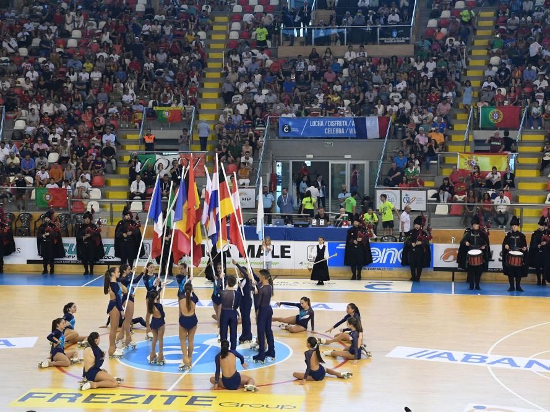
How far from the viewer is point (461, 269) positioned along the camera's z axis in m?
27.1

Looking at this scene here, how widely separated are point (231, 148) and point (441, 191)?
9.22 m

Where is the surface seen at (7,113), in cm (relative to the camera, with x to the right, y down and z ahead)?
(-1190, -413, 3659)

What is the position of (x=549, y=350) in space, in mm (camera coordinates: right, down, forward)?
(6174, 3254, 18378)

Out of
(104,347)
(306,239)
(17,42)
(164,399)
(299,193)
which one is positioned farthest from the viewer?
(17,42)

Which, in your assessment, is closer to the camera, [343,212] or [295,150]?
[343,212]

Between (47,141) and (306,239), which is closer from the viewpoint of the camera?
(306,239)

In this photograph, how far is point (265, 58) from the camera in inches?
1550

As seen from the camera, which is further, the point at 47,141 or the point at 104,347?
the point at 47,141

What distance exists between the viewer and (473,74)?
124 ft

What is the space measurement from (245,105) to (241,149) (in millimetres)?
3617

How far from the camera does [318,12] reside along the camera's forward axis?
4011cm

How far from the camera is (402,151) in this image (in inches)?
1258

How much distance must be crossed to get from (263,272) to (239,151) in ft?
53.9

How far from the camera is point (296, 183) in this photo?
34.4 m

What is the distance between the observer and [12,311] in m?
22.8

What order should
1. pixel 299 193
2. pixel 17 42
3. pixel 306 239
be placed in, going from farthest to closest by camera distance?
pixel 17 42, pixel 299 193, pixel 306 239

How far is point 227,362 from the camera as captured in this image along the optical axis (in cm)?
1528

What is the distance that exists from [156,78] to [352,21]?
9824mm

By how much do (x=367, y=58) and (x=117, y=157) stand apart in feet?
40.1

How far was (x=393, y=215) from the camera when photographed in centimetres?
2888

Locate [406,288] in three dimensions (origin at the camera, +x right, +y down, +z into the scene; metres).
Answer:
(4.20, 2.62, 26.11)

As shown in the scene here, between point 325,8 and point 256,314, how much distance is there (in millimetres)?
26026
